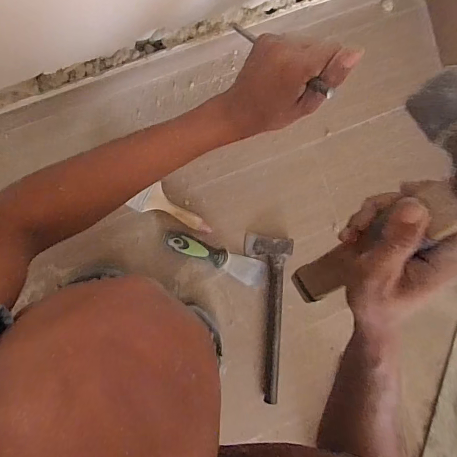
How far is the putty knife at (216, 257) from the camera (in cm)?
59.7
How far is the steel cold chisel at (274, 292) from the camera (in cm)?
62.2
